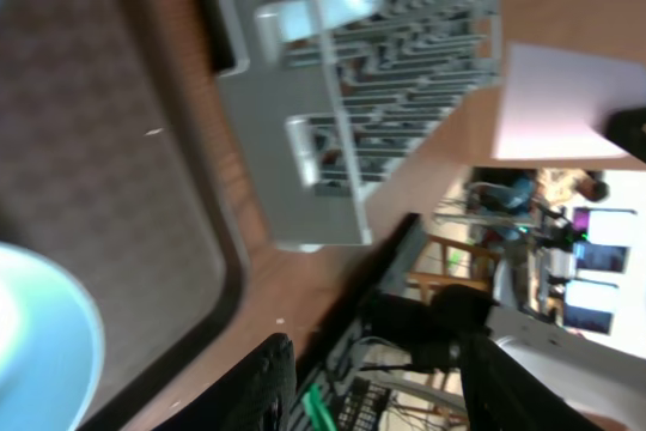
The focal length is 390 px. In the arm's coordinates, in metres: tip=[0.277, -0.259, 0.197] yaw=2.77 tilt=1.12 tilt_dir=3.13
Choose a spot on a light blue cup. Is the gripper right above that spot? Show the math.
Light blue cup: pixel (46, 328)
Where the gripper would land: (53, 268)
Gap right in the picture ~ 0.005 m
Gap up in the picture ~ -0.036 m
Picture right, in the arm's axes = (cos(yaw), sin(yaw)) = (cos(2.77), sin(2.77)) = (-0.932, 0.363)
Picture up, in the arm's axes = (-sin(yaw), cos(yaw)) = (-0.363, -0.932)
Move = gap right * picture right + gap up * picture up = 0.005 * (-0.932, 0.363) + (-0.036) * (-0.363, -0.932) = (0.008, 0.035) m
Target = tip + move = (0.277, -0.259) + (0.008, 0.035) = (0.285, -0.224) m
Length of the move = sqrt(0.008**2 + 0.035**2) = 0.036 m
Lined up (within 0.02 m)? 0.036 >= 0.02, so no
